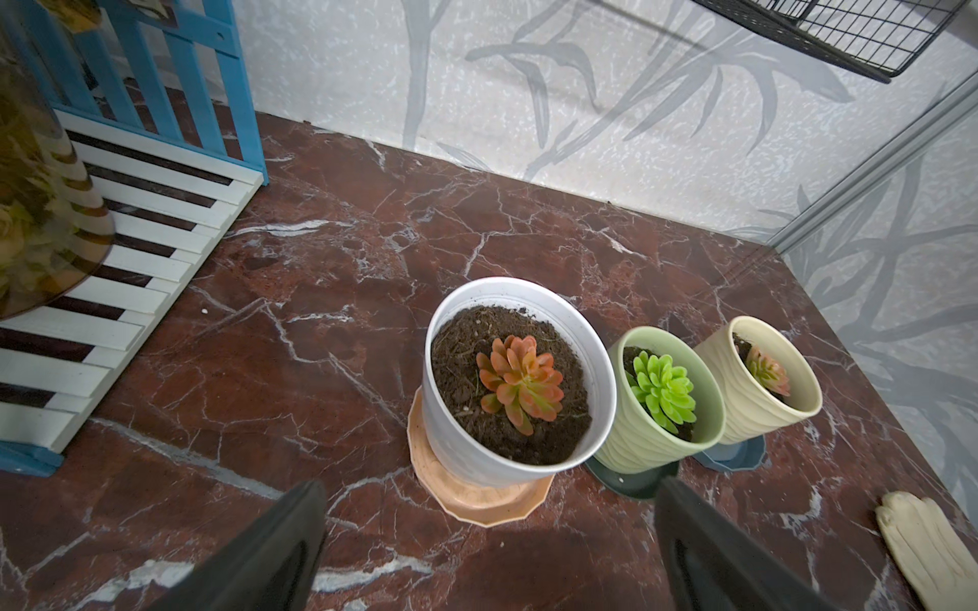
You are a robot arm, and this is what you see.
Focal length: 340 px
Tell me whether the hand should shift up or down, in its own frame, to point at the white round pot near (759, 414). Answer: down
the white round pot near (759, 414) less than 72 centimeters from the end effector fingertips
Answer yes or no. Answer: yes
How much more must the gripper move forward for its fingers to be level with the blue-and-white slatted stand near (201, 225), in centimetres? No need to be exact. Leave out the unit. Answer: 25
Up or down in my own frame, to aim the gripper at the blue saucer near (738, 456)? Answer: down
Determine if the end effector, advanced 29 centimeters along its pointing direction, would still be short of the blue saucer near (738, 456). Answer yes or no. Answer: no
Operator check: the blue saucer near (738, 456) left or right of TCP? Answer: right
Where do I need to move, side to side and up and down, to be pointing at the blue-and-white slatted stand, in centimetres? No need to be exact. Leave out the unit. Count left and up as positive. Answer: (26, 1)
